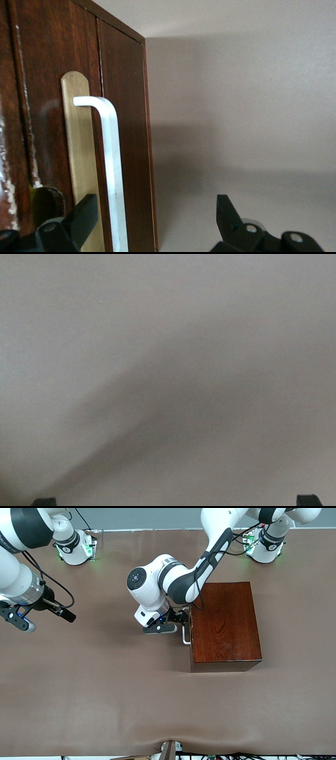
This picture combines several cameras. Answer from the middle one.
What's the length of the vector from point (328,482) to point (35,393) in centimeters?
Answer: The real-world distance between point (328,482) and point (35,393) is approximately 41.6 cm.
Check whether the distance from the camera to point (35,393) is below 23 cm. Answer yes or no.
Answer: no
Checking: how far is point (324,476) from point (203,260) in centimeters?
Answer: In the real scene, point (324,476) and point (203,260) are separated by 33.7 cm, point to point.
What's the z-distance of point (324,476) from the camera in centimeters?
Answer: The distance between the lens and point (324,476) is 55.7 cm.
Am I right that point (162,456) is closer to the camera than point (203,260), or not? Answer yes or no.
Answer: no
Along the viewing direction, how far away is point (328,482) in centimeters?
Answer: The estimated depth of point (328,482) from the camera is 55.9 cm.
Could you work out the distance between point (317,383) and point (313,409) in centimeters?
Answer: distance from point (317,383) to point (313,409) is roughly 3.5 cm
